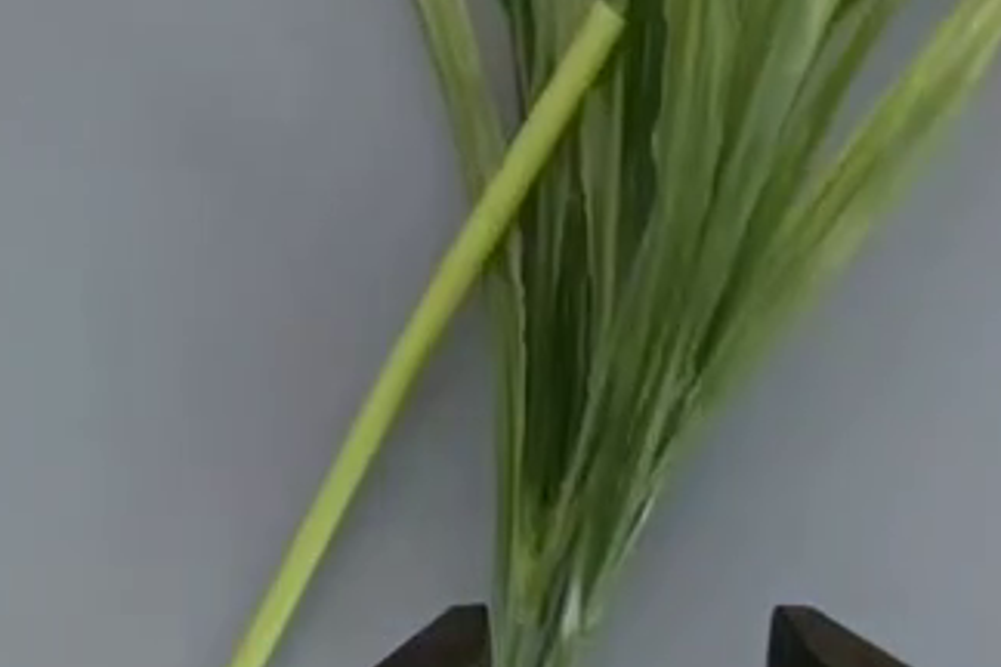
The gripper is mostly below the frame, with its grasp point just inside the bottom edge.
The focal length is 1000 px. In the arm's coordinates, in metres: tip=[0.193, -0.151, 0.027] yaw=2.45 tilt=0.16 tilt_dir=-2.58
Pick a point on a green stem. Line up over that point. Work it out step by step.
Green stem: pixel (489, 217)
Spot straight below the gripper: (608, 573)
Offset right in the image ≈ -0.016 m
Offset up in the image ≈ 0.048 m
Image right, in the arm's axes = (cos(yaw), sin(yaw)) = (cos(2.45), sin(2.45)) = (-0.770, 0.638)
Image up, in the arm's axes = (-sin(yaw), cos(yaw)) = (-0.638, -0.770)
Move = offset right × image right + offset up × image up = -0.016 × (-0.770, 0.638) + 0.048 × (-0.638, -0.770) = (-0.018, -0.047) m
Target = tip + move = (0.193, -0.151) + (-0.018, -0.047) = (0.175, -0.198) m
Length of the move = √((-0.018)² + (-0.047)²) = 0.050 m
Lined up already (within 0.02 m)? 0.050 ≥ 0.02, so no
